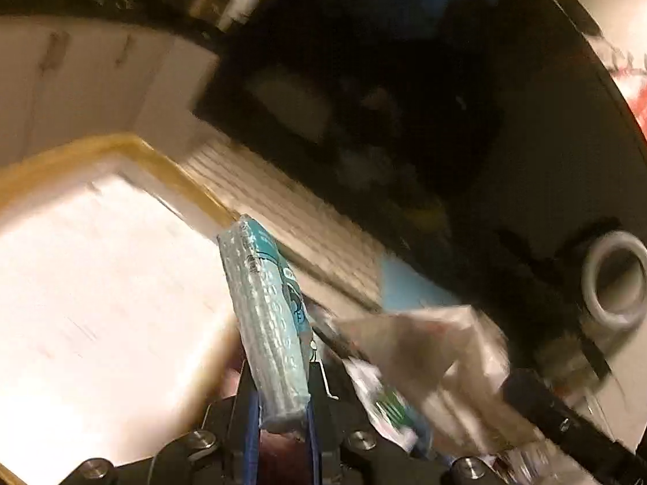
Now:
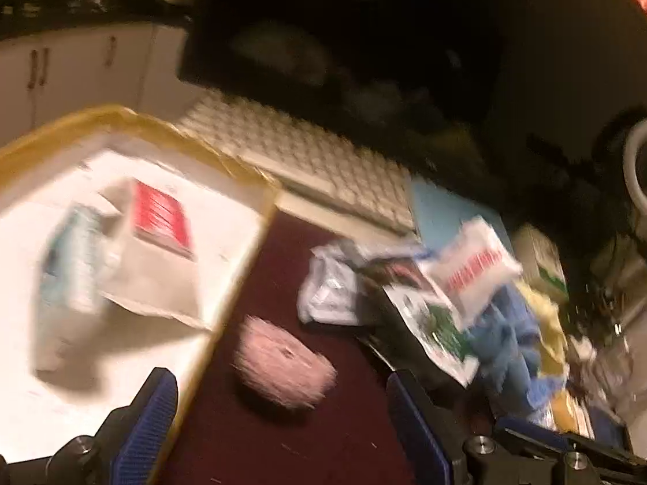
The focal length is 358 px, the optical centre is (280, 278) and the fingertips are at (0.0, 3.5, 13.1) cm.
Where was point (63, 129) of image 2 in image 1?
[87, 152]
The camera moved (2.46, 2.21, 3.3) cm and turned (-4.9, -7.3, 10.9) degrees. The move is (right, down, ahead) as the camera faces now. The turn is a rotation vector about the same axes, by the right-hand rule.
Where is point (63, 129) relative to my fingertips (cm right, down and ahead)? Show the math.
Match in image 1: (87, 152)
Lens distortion: too large to triangulate
Depth by eye ≈ 23.3 cm
Right of the camera ≈ -17.7 cm
Down from the camera ≈ -12.1 cm
From the fingertips = (right, down, depth) − fingertips = (-17.7, -12.1, 23.3) − (0.0, 3.5, 13.1) = (-17.7, -15.6, 10.2) cm
Is that point where the fingertips would close? no
